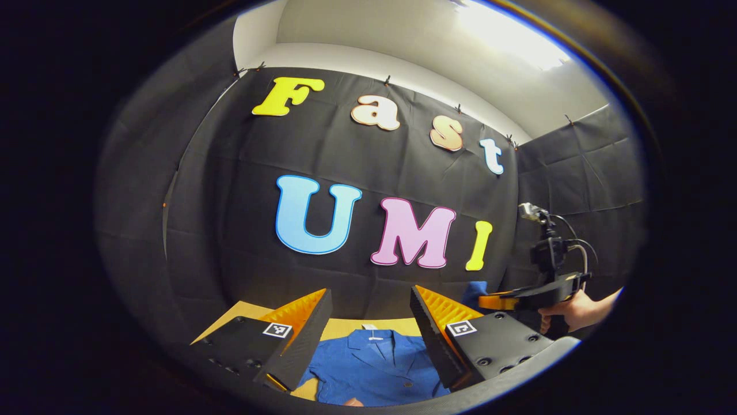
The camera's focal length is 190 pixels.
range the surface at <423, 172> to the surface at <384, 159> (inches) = 7.7
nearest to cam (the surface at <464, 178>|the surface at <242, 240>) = surface at <242, 240>
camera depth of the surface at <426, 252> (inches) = 31.0
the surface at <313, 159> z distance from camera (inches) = 27.4
